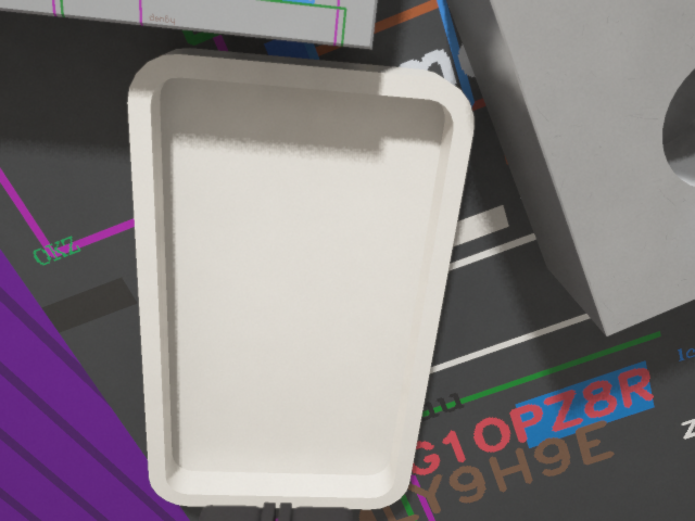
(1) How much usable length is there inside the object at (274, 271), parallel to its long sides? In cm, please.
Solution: 17.7
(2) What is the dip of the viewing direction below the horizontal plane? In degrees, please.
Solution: 65
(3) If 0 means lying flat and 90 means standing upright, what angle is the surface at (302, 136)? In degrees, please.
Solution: 0
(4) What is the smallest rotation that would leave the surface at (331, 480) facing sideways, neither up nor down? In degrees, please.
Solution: 1
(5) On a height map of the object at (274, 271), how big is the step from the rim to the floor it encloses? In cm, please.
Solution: 1.4
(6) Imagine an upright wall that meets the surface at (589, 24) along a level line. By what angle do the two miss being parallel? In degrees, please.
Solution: 90
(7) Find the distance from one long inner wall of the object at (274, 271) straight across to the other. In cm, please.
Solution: 10.0
